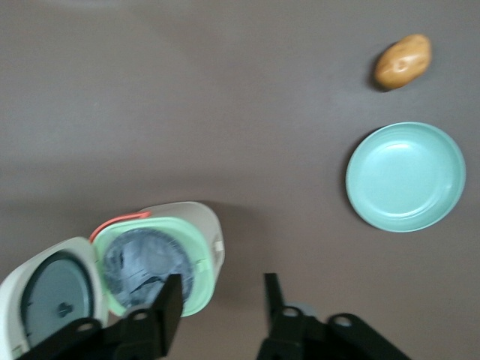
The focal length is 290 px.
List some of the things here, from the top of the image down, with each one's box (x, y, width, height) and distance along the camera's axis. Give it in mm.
brown potato: [374, 34, 57, 55], 457 mm
turquoise plate: [346, 122, 120, 110], 524 mm

